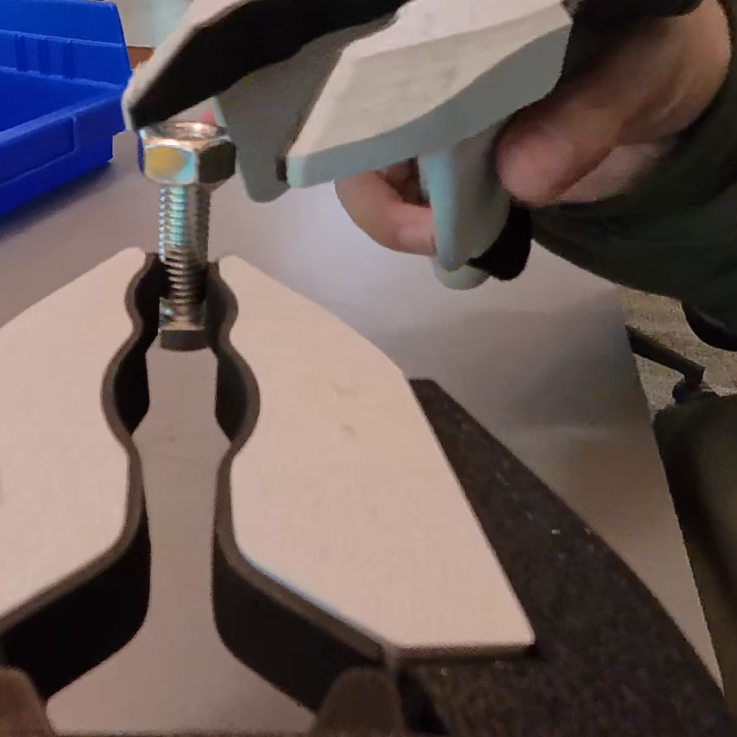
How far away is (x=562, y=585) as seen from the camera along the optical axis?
77mm

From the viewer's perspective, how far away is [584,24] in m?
0.14

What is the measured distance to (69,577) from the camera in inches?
2.52

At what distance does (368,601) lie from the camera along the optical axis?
0.07 metres

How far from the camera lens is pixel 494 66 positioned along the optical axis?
4.85 inches

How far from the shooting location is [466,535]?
79mm

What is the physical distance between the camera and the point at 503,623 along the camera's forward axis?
0.235 ft

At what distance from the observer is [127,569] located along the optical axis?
0.07 meters

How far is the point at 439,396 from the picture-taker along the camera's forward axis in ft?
0.32
